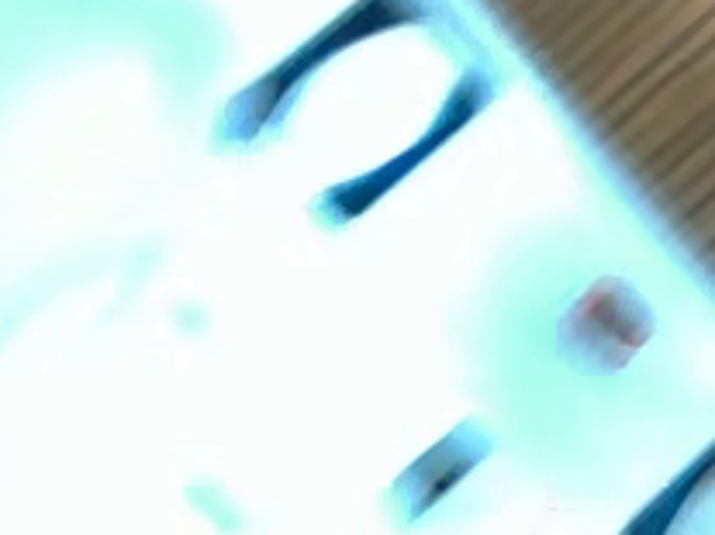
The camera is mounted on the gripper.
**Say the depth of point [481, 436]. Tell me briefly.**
Roughly 4.8 inches.

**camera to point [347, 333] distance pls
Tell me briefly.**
The camera is 4.9 inches from point [347, 333].

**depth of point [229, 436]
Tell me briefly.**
I'd estimate 5.1 inches.

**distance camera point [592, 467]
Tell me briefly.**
It's roughly 4.7 inches from the lens.

